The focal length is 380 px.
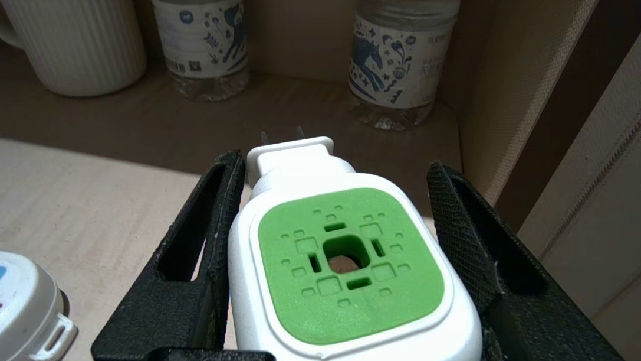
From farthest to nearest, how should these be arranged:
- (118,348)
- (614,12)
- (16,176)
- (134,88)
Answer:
1. (134,88)
2. (16,176)
3. (614,12)
4. (118,348)

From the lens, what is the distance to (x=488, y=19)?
0.873 feet

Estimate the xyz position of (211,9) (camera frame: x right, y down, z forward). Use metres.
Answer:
(-0.081, -0.126, 0.279)

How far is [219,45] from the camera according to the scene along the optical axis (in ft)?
0.972

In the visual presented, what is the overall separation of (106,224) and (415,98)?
224 mm

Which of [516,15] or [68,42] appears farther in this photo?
[68,42]

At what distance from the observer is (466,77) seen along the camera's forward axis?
0.301 m

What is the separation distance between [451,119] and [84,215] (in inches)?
10.96

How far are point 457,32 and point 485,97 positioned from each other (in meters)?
0.068

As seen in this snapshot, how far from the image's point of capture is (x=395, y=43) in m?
0.252

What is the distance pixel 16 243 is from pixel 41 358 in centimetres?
8.3

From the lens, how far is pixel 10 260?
0.165m

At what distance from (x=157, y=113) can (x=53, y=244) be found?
0.451 feet

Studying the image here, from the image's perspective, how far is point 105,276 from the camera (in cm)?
19.8

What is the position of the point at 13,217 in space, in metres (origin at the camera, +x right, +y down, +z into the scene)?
(-0.188, 0.023, 0.223)

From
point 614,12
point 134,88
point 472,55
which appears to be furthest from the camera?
point 134,88

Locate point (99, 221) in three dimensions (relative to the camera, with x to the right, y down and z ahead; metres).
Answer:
(-0.134, 0.025, 0.224)

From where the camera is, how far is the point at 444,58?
27.6cm

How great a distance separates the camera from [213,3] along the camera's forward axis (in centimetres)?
27.6

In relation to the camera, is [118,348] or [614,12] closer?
[118,348]

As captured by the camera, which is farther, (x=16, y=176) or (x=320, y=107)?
(x=320, y=107)

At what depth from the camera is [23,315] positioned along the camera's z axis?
5.94 inches

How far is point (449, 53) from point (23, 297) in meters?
0.308
